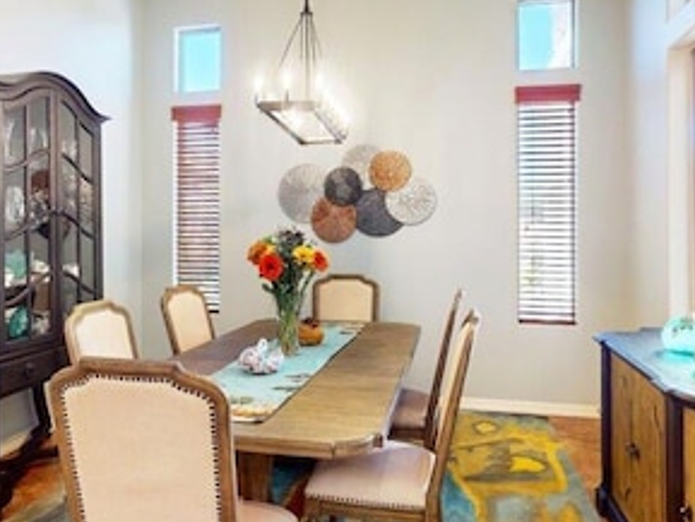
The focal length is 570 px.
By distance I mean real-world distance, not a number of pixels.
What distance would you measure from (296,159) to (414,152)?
922 millimetres

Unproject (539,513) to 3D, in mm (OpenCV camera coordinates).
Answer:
(902, 1168, 2709)

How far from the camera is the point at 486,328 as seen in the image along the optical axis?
4.24 metres

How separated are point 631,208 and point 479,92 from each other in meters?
1.33

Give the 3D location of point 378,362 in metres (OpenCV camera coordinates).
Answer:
(0.14, 0.44, 2.57)

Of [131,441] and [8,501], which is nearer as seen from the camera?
[131,441]

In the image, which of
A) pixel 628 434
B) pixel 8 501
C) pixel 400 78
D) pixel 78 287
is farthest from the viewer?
pixel 400 78

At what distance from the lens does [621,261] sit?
397cm

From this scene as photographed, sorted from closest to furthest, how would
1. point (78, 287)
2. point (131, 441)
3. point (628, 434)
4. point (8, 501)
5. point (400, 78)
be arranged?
point (131, 441) → point (628, 434) → point (8, 501) → point (78, 287) → point (400, 78)

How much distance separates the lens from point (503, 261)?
164 inches

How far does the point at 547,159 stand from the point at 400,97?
1171 millimetres

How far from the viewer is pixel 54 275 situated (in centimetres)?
320

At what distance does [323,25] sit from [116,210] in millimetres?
2158

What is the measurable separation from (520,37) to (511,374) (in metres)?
2.47

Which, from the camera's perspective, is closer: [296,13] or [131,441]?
[131,441]

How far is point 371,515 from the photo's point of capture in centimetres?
201

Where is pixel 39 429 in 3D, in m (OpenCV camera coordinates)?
(-1.86, 1.00, 3.53)

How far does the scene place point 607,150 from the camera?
13.0ft

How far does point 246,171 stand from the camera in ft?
14.8

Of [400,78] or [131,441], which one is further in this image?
[400,78]

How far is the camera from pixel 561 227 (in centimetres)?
408

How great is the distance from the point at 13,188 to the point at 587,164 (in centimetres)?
360

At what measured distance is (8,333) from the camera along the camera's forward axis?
2.87 metres
